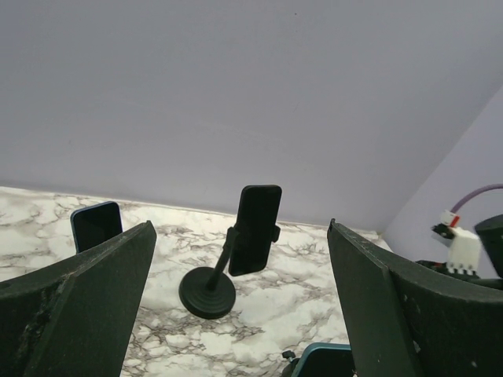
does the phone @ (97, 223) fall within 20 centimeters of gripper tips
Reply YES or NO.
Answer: NO.
